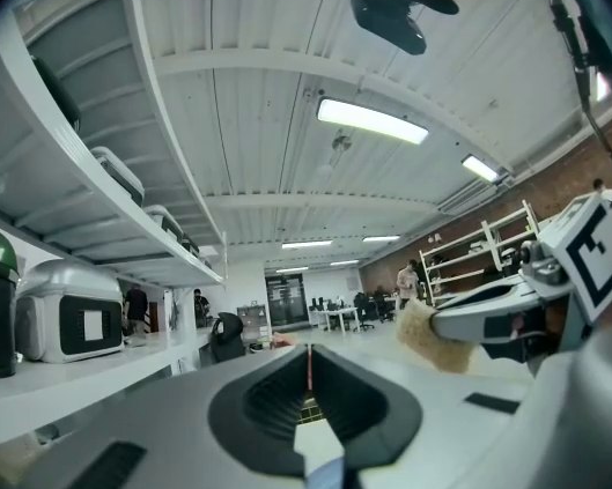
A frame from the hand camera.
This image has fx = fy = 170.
Looking through the camera, point [186, 281] is about 1.2 m away.
Relative to point [393, 157], point [466, 205] is further back by 1.2 m.
Point [286, 271] and point [263, 155] are 3.9 m apart.
Of point [263, 155] and point [435, 257], the more distant from the viewpoint is point [435, 257].
Point [286, 271] is farther from the camera than point [273, 153] by 3.4 m.
As the crow flies, point [186, 281] to point [435, 257] is 5.4 m.
The distance separating point [466, 205] and point [393, 157] is roughly 3.0 m.
